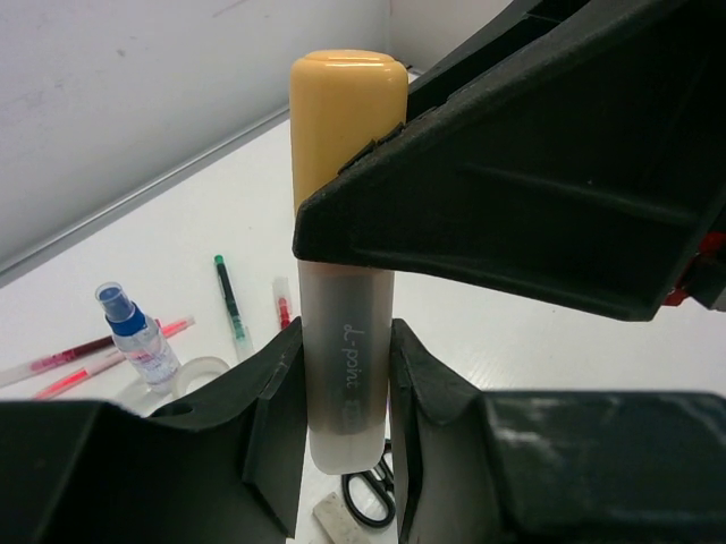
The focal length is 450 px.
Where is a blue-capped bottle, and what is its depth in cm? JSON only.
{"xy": [137, 333], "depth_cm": 32.3}
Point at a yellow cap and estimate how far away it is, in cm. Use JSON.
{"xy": [346, 126], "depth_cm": 9.1}
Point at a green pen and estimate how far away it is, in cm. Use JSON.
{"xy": [229, 297], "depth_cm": 44.3}
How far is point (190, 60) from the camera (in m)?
0.567
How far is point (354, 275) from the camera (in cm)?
10.6
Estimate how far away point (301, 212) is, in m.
0.091
